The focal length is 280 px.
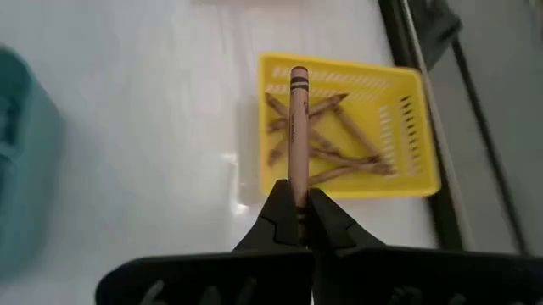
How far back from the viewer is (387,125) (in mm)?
280

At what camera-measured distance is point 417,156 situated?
246 millimetres

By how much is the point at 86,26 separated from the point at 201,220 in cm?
20.6

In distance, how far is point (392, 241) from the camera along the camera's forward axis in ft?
0.92

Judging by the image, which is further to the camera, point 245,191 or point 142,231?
point 245,191

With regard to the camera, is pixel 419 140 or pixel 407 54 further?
pixel 407 54

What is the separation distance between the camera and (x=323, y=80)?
0.831 feet

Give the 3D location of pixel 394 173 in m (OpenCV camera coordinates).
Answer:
(0.118, 0.019, 0.268)

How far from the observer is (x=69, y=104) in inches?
8.91

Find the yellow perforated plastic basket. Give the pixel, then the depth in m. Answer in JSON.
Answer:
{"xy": [407, 181], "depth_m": 0.253}

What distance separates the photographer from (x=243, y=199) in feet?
0.81

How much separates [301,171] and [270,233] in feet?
0.12

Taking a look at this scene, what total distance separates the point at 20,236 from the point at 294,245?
8.65 inches

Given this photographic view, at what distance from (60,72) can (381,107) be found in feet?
0.99

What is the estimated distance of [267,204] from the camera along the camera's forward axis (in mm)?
85

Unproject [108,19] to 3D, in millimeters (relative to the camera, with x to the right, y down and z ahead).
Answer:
(-157, -128, 254)

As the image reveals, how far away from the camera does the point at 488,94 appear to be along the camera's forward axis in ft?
3.61

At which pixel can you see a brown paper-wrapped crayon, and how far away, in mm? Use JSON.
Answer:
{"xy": [297, 127], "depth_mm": 105}

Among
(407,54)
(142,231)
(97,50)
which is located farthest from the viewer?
(407,54)
